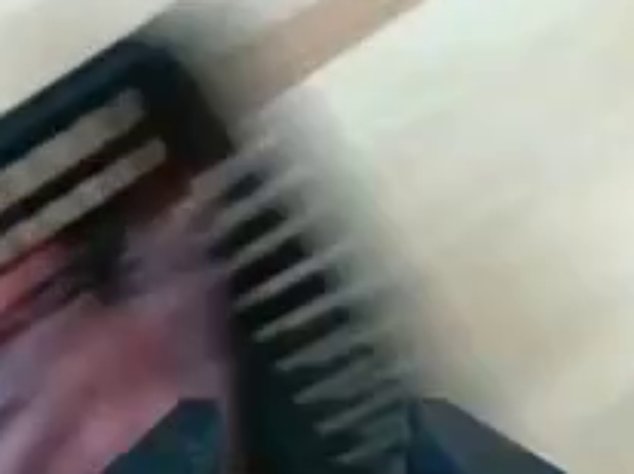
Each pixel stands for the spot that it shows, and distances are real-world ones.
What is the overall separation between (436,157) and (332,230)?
0.025 metres

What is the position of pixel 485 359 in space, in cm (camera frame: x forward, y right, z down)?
(19.7, 3.3, 2.4)

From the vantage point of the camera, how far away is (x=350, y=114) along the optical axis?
19.8 cm

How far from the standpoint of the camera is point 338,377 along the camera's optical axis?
6.56 inches

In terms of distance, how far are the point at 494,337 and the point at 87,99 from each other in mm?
96

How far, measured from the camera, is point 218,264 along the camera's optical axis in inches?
6.52

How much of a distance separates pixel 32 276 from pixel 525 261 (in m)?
0.095

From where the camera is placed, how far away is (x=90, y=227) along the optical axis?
0.174m

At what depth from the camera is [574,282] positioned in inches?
7.87

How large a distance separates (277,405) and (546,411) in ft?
0.199

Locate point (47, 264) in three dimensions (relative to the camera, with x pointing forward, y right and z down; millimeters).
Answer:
(175, -49, 5)

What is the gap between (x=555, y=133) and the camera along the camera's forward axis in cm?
20.1

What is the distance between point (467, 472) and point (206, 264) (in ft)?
0.295

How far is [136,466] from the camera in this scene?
0.083m

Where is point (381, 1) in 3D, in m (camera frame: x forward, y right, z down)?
(0.200, 0.012, -0.046)

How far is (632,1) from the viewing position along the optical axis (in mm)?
204

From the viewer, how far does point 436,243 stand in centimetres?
19.8

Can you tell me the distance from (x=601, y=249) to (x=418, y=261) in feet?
0.120
